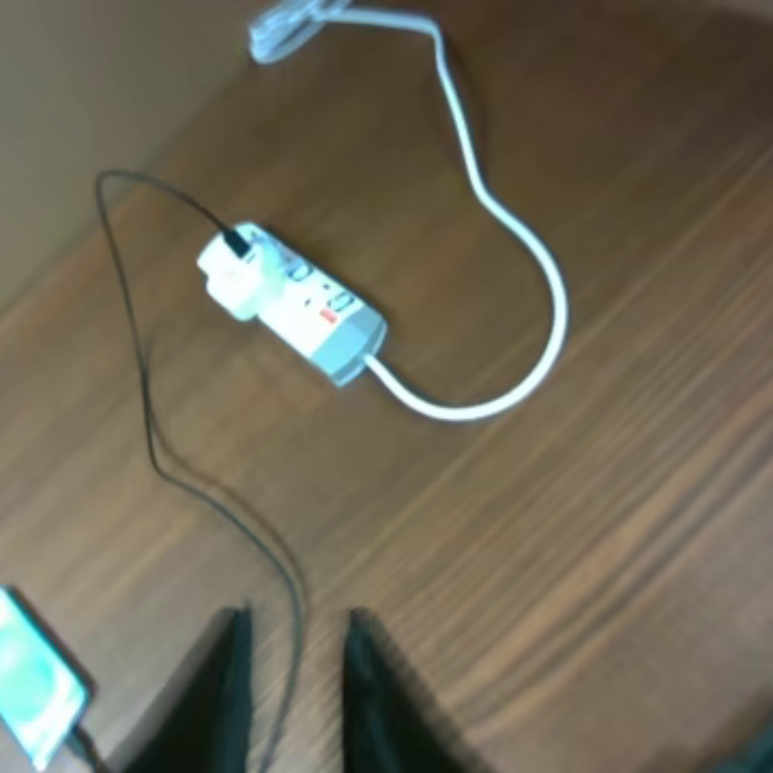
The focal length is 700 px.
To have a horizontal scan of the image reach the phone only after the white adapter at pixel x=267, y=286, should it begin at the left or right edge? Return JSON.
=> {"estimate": "right"}
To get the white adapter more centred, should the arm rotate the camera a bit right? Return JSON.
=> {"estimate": "no"}
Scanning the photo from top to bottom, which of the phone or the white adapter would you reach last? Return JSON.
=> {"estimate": "the phone"}
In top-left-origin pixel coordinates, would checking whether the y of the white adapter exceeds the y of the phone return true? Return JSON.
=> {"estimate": "no"}
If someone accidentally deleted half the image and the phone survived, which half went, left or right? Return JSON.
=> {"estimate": "right"}
